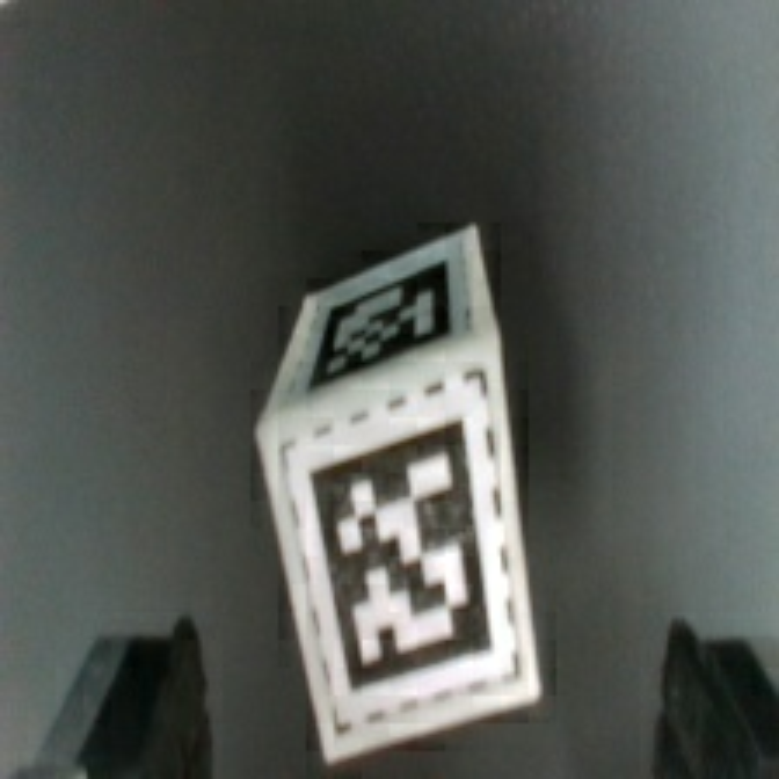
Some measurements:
- the tagged block @ (384, 436) measured width: 31 millimeters.
- distance camera to the tagged block @ (384, 436): 68 millimeters.
